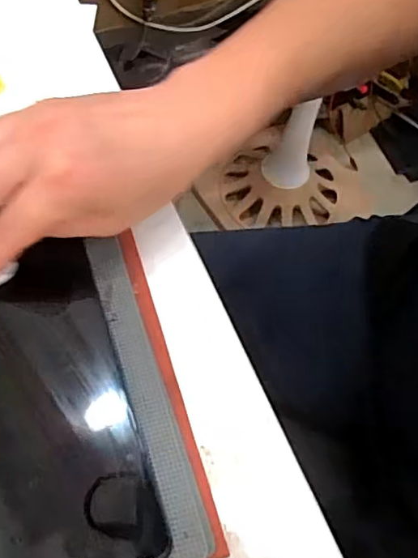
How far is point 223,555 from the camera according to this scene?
252 mm

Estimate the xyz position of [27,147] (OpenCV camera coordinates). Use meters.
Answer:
(-0.081, -0.059, 0.225)

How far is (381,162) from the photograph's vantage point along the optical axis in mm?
1239

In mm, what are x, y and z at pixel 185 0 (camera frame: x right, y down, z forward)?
(-33, -367, 678)

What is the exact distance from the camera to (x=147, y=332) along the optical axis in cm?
28.3

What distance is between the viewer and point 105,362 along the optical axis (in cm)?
26.5

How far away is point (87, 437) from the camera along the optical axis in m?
0.247

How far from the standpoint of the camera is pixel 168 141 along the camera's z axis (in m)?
0.251

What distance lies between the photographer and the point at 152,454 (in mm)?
251

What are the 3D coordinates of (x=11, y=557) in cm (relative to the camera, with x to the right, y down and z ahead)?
(-8.3, 11.3, 22.6)

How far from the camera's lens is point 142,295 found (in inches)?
11.48

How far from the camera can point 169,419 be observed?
0.861 feet
